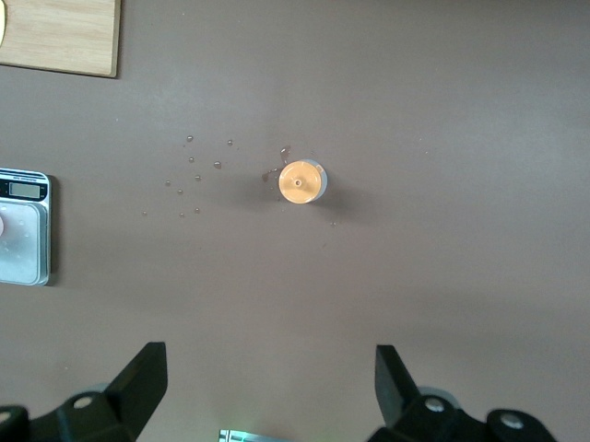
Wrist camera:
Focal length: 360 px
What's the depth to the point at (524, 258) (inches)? About 23.4 inches.
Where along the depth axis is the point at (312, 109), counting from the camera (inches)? About 23.0 inches.
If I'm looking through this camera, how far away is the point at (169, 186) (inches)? About 24.3 inches.
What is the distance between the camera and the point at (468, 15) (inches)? About 21.7 inches.
